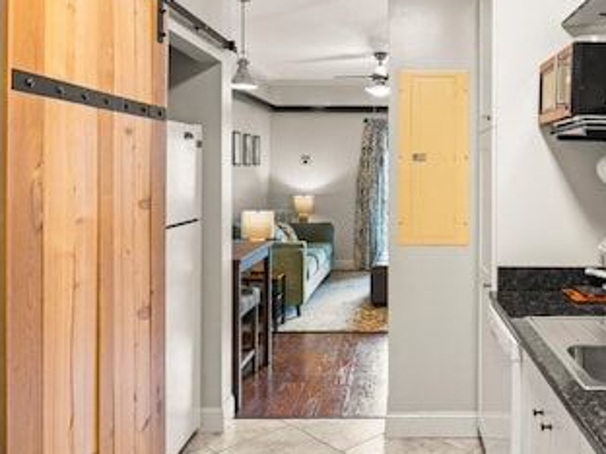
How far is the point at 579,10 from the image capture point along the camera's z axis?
2.29 m

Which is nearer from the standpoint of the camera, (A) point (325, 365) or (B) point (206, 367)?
(B) point (206, 367)

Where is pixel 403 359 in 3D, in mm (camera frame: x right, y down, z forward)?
(547, 705, 3327)

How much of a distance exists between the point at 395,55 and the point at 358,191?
617cm

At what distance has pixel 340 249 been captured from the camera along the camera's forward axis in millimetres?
9626

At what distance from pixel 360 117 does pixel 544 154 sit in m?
7.03

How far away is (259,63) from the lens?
24.6 feet

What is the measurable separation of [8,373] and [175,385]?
1569 millimetres

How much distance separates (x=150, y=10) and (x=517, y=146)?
5.13ft

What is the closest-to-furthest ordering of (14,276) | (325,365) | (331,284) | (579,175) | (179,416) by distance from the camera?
(14,276) < (579,175) < (179,416) < (325,365) < (331,284)

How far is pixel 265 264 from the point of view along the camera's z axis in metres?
4.74

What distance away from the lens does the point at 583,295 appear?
240 centimetres

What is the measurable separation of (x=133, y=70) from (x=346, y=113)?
24.5ft

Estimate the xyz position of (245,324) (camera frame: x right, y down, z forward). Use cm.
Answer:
(-39, 70, 469)

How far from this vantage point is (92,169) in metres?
1.94

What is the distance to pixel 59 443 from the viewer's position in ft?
6.08

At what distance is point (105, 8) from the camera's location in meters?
2.00

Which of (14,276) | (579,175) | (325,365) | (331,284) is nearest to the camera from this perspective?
(14,276)

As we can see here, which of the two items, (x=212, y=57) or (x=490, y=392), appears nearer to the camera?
(x=490, y=392)

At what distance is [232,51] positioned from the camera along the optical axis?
3.57 metres

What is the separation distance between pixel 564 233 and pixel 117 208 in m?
1.78

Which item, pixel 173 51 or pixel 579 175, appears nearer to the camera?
pixel 579 175

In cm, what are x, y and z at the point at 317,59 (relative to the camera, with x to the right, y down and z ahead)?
(19, -197, 712)
